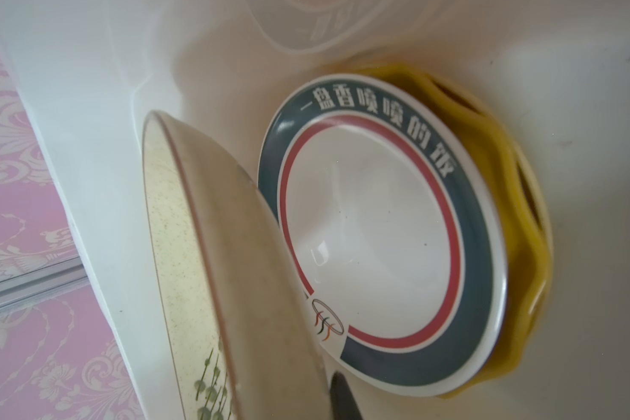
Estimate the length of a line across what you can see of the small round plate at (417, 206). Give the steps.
Physical size ≈ 16.1 cm
Edge pixels: (331, 75), (448, 391)
Size in the image = √((448 − 331)² + (391 − 75)²) = 337 px
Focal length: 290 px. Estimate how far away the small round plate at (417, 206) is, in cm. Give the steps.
Distance = focal length × physical size ÷ size in the image = 290 × 16.1 ÷ 337 = 13.9 cm
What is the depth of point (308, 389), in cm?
6.8
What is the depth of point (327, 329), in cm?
22.3
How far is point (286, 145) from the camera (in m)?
0.182
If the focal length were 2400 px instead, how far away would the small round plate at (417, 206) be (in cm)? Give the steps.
Distance = focal length × physical size ÷ size in the image = 2400 × 16.1 ÷ 337 = 114.7 cm
